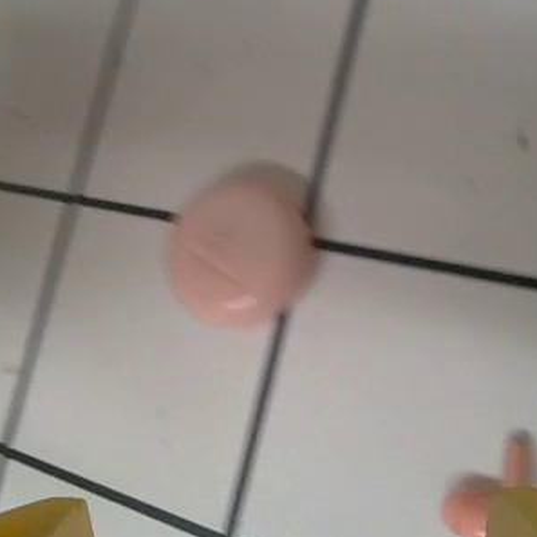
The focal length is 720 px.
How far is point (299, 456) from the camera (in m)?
0.22
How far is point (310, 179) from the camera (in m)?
0.24
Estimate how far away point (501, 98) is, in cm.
21.8
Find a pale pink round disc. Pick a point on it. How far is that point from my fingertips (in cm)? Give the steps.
Where the fingertips would meet: at (286, 531), depth ~ 9.3 cm
Pale pink round disc: at (241, 241), depth ~ 22.3 cm
Forward = object depth - fingertip depth = 22.3 - 9.3 = 13.0 cm
Right of the fingertips ~ -1.1 cm
Down from the fingertips ~ -4.3 cm
Distance = sqrt(forward**2 + right**2 + down**2) = sqrt(13.0**2 + (-1.1)**2 + (-4.3)**2) = 13.7 cm
